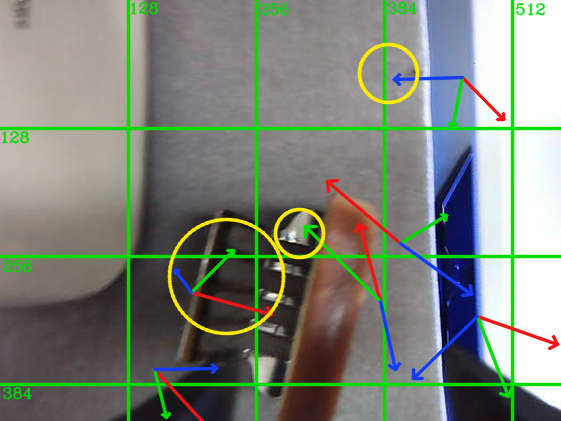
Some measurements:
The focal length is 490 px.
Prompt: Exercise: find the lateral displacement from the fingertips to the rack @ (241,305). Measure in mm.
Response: Left by 64 mm.

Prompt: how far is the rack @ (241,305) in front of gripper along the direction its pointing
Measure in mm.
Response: Roughly 177 mm.

